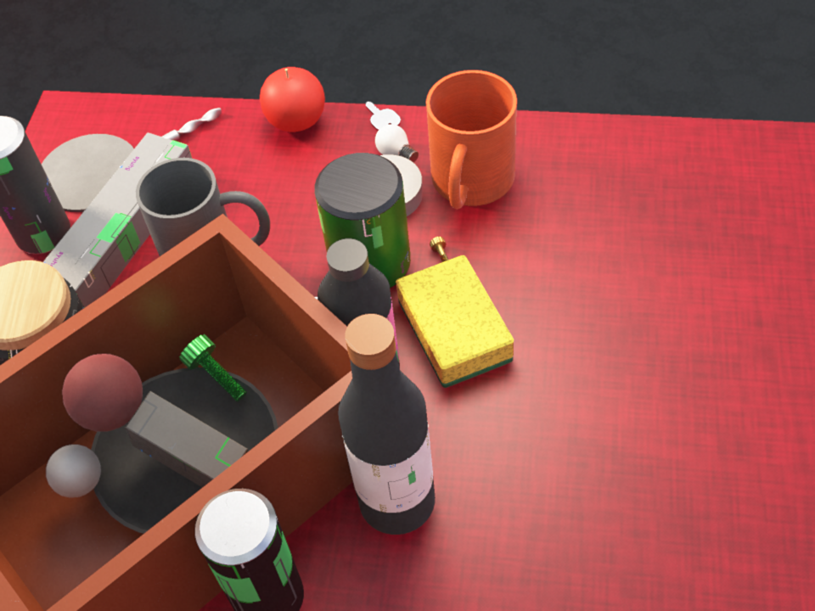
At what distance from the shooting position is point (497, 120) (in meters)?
1.022

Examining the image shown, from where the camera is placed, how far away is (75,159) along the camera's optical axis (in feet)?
3.545

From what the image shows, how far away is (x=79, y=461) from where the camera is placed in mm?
808

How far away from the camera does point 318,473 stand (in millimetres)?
809

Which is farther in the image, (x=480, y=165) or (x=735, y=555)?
(x=480, y=165)

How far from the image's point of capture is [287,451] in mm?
754

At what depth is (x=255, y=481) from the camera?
748 mm

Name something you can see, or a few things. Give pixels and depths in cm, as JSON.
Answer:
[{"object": "can", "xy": [27, 193], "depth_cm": 95.3}, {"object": "mug", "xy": [472, 151], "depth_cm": 95.8}]

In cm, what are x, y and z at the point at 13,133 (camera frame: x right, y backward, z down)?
(-33.5, -92.2, -14.6)

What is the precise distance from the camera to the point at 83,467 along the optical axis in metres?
0.808

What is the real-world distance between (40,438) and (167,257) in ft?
0.580

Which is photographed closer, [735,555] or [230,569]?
[230,569]

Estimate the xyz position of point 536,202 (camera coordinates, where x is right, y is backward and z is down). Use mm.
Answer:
(121, -1015, -97)

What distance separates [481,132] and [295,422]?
0.328m

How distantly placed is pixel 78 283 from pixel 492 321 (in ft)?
1.185

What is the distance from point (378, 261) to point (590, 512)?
27.4 cm

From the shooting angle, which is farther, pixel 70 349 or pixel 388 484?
pixel 70 349

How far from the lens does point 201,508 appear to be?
2.369ft
